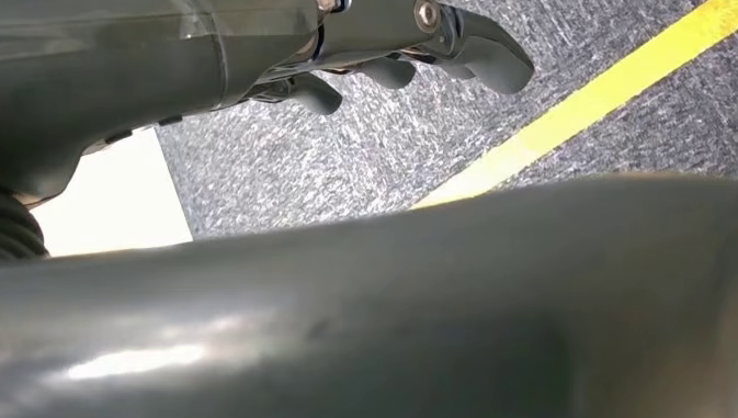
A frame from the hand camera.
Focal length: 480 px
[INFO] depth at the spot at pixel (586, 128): 55.8 centimeters
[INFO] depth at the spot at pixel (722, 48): 47.5 centimeters
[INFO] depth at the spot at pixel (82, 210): 109.8 centimeters
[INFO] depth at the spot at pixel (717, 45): 47.7 centimeters
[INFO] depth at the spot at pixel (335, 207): 81.0 centimeters
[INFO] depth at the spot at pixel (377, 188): 75.6 centimeters
